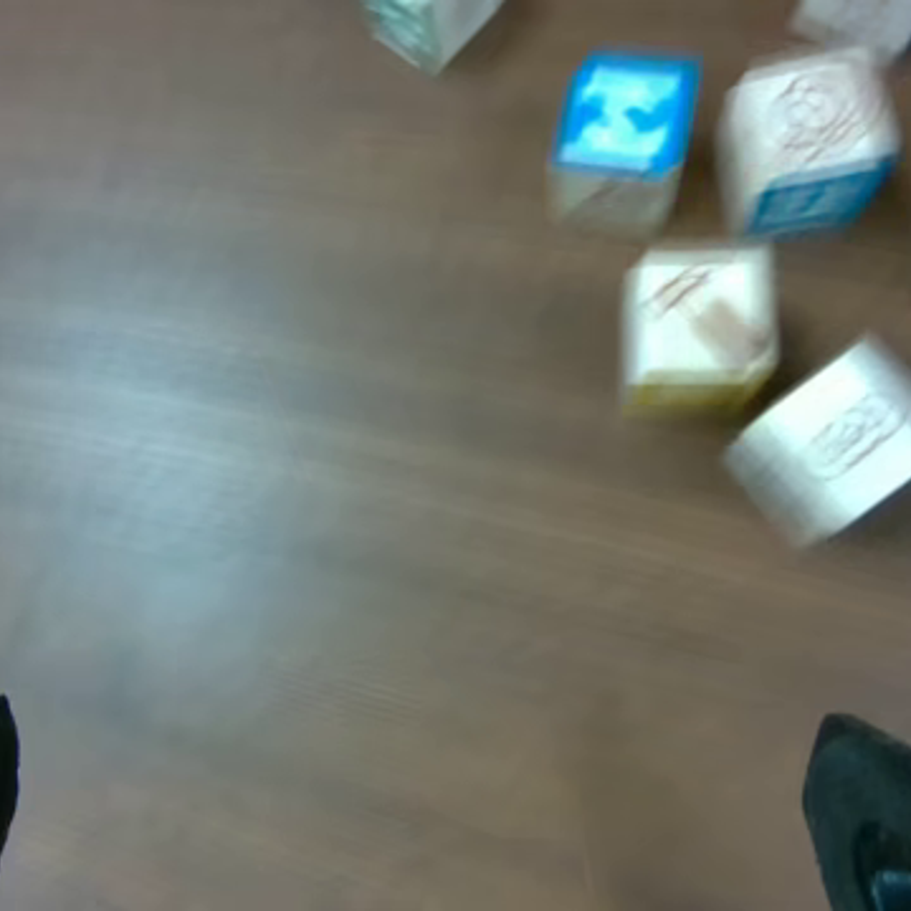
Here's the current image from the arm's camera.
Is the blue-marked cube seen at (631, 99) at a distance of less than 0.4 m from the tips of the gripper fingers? yes
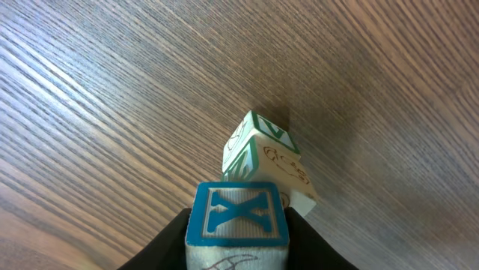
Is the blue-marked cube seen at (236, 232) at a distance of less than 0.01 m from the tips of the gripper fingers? no
